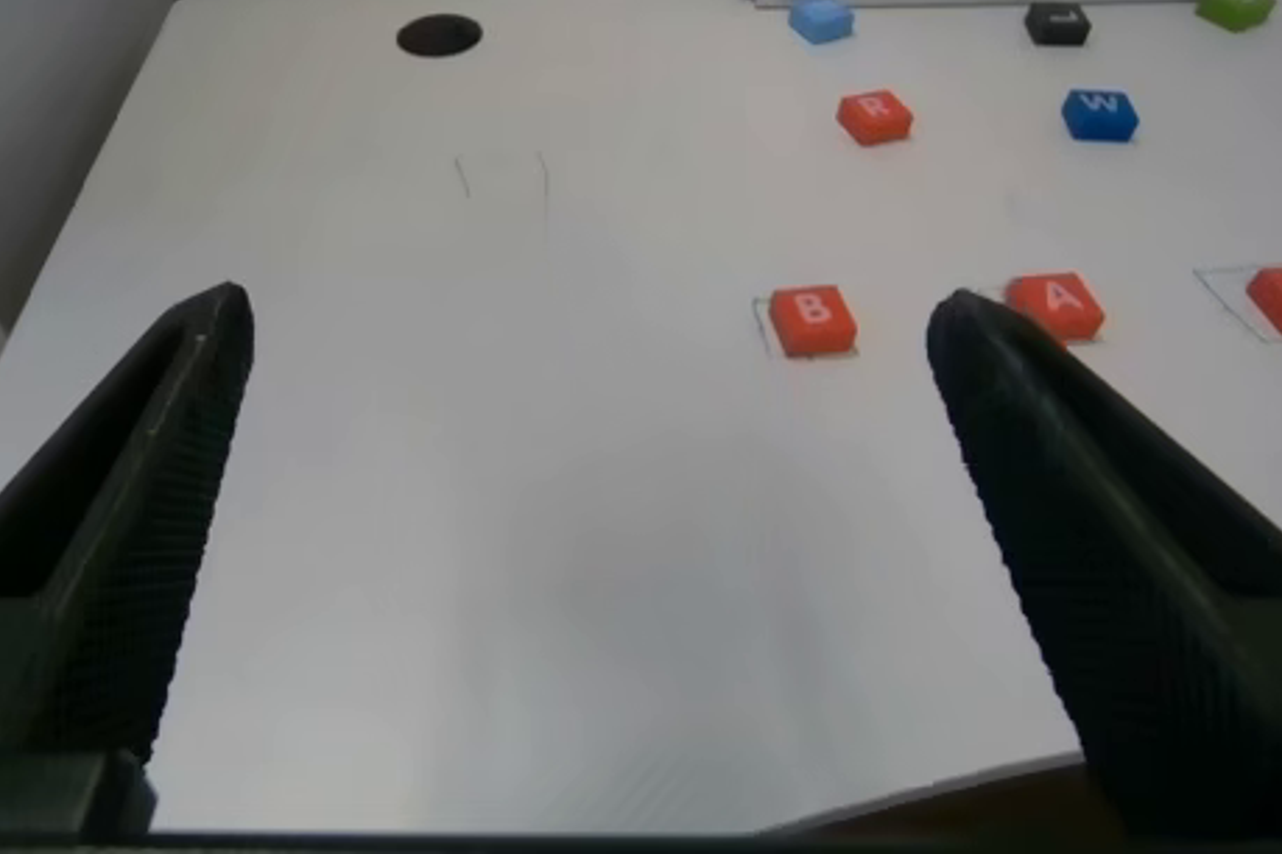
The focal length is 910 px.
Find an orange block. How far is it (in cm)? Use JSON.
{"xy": [814, 319], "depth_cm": 40.1}
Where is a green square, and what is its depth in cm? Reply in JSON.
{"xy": [1235, 4], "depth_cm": 57.6}
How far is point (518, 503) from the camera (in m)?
0.358
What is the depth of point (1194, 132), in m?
0.510
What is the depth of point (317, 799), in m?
0.284
